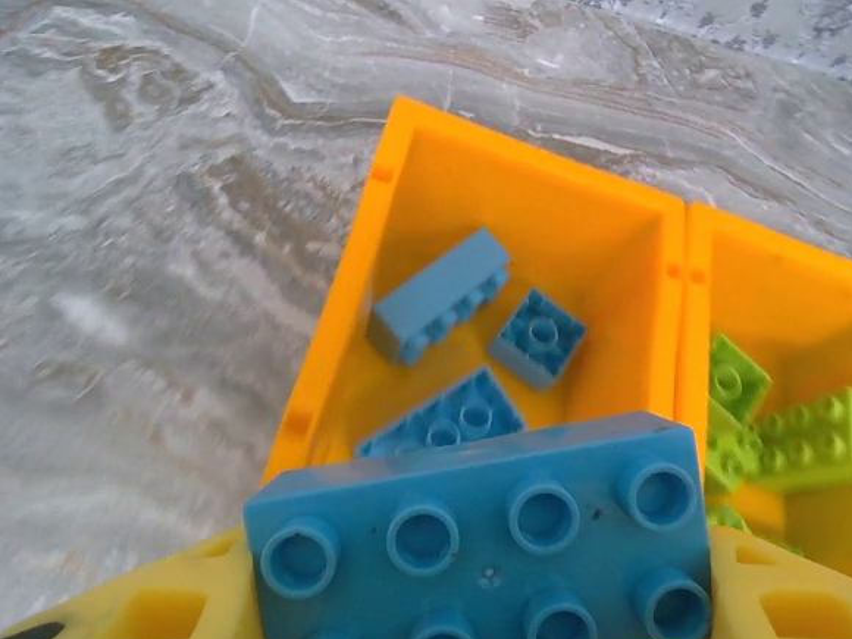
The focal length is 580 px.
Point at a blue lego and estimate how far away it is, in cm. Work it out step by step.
Pixel: (478, 572)
Edges: (259, 601), (706, 525)
Apparent size = sqrt((706 - 259)**2 + (601 - 525)**2) = 453 px
Real size ~ 5.8 cm
Distance = focal length * real size / apparent size = 580 * 5.8 / 453 = 7.4 cm
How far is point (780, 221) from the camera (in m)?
0.35
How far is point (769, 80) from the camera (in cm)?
39.5
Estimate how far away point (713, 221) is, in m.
0.23
